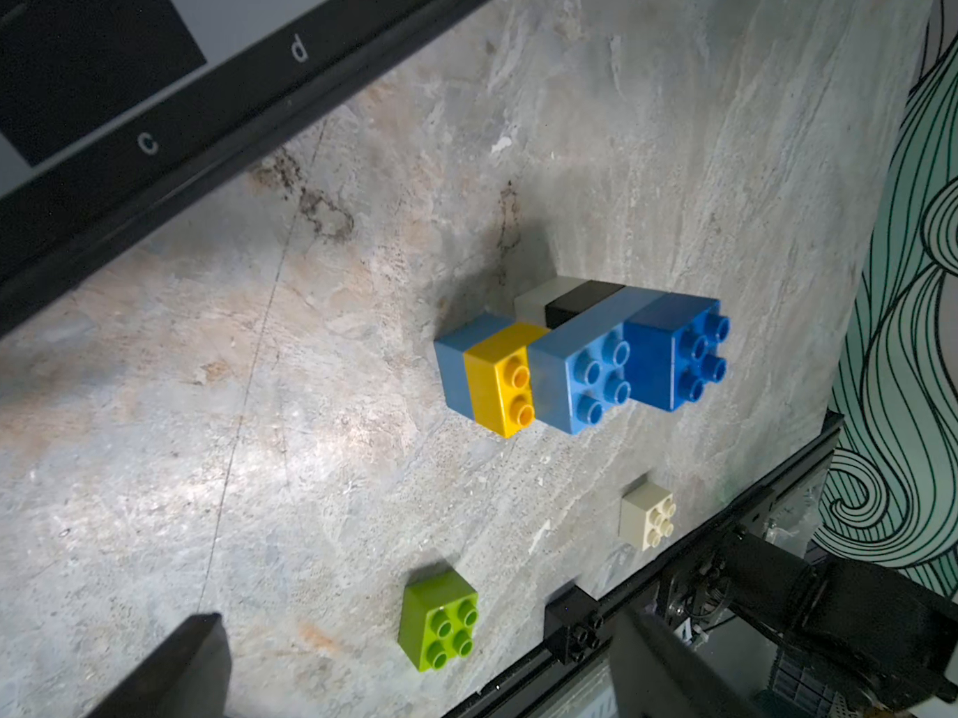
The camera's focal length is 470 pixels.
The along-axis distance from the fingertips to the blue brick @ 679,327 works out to 0.092 m.
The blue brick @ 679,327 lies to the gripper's right.
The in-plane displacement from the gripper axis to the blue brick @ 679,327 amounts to 0.093 m to the right and 0.025 m up.
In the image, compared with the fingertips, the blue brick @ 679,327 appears higher.
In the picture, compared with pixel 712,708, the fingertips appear higher.
